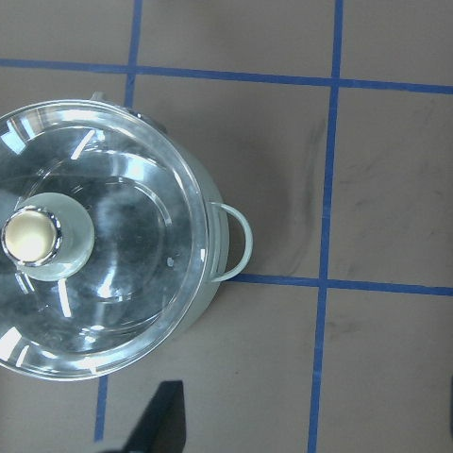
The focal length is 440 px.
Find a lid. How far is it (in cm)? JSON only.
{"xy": [119, 293], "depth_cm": 39.3}
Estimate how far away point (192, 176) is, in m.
0.376
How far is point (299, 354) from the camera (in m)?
0.500
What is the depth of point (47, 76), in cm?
51.3
